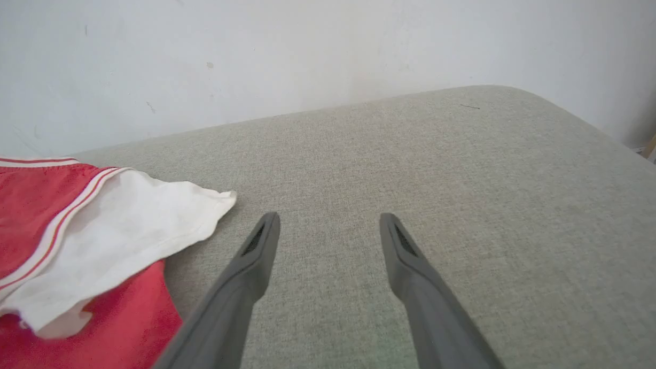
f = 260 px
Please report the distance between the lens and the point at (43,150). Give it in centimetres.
48.3 cm
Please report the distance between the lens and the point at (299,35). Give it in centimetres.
41.3 cm
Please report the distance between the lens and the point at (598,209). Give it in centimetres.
16.2 cm
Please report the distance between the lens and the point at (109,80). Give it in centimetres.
42.5 cm
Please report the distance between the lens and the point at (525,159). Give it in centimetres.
21.5 cm
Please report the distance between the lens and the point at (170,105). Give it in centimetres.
45.7 cm
